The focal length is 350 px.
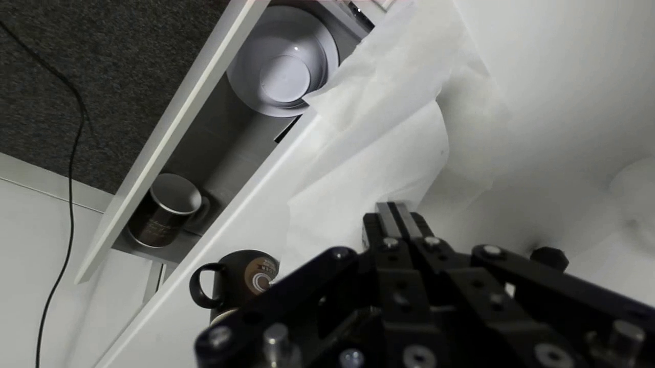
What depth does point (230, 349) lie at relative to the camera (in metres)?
0.080

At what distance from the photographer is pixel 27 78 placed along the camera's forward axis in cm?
113.9

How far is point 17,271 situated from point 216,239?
100.5cm

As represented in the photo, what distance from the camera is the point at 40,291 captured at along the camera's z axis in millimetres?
1060

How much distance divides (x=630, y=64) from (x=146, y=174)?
1.895 feet

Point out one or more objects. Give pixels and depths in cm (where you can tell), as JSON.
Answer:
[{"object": "round orange badge", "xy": [261, 274], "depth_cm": 45.2}, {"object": "open white rectangular drawer", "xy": [189, 102], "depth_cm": 39.6}, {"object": "cylindrical dark-brown mug", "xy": [164, 214], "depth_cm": 56.1}, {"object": "smooth white paper sheet", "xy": [358, 178]}]

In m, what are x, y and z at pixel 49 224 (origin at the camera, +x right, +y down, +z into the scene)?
(-0.962, 0.145, 1.236)

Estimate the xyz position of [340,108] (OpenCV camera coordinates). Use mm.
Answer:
(19, -77, 358)

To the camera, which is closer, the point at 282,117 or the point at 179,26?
the point at 282,117

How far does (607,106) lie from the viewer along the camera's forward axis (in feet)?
1.363

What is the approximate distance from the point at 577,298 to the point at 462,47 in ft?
0.975

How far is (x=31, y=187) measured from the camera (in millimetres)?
1274

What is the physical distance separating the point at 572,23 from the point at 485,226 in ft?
0.945

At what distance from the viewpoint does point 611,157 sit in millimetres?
473

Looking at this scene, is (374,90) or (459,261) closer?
(459,261)

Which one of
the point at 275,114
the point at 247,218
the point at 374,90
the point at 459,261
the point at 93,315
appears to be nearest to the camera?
the point at 459,261

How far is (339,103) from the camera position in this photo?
35.4cm

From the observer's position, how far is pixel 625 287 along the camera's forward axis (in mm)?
643
